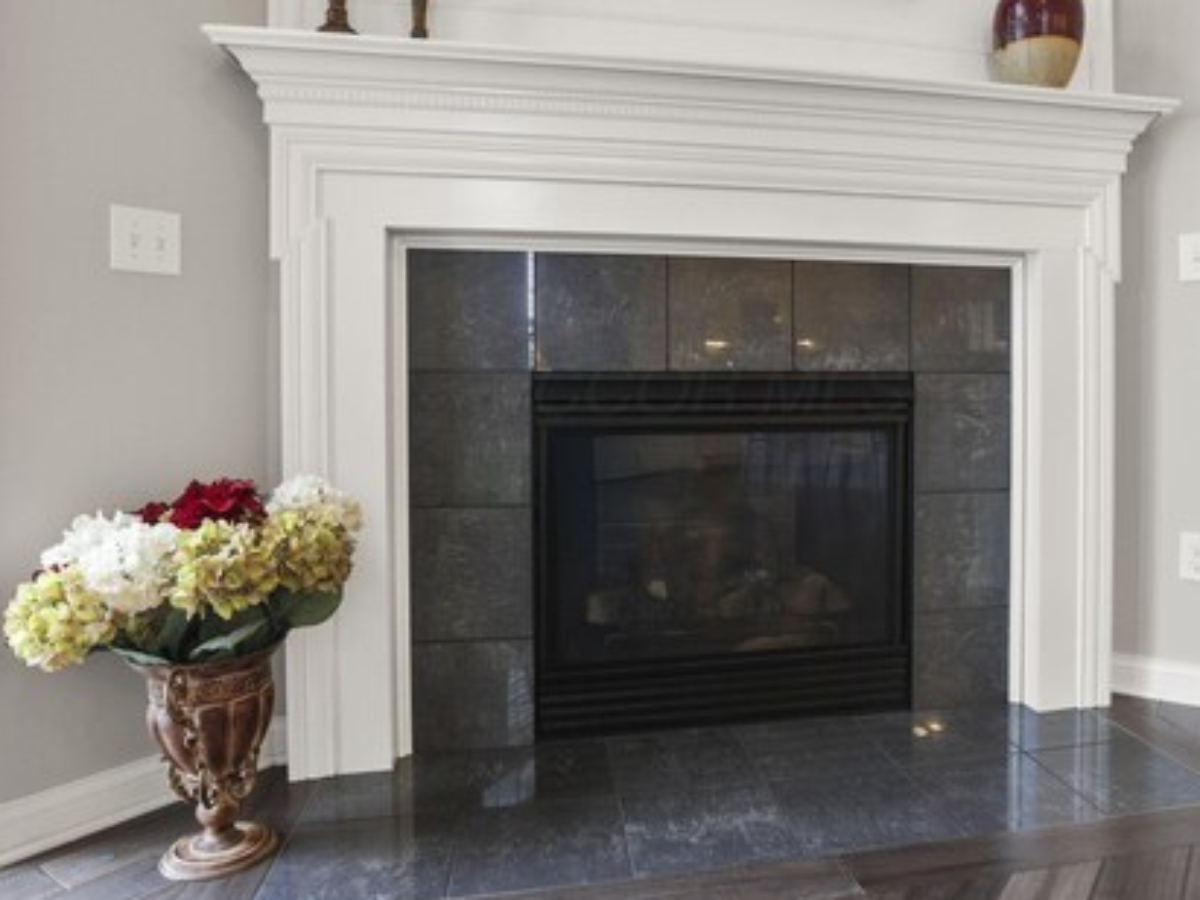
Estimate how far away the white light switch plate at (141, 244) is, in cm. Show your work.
Edge pixels: (108, 240), (182, 240)
Actual size ≈ 13.5 cm
Size in pixels = 182 - 108 = 74 px
Focal length ≈ 890 px
Distance from the camera = focal length · actual size / size in pixels = 890 · 13.5 / 74 = 162.4 cm
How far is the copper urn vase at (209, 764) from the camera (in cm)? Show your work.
Edge pixels: (204, 663), (223, 876)
Actual size ≈ 35.0 cm
Size in pixels = √((223 - 204)² + (876 - 663)²) = 214 px
Distance from the camera = focal length · actual size / size in pixels = 890 · 35.0 / 214 = 145.6 cm
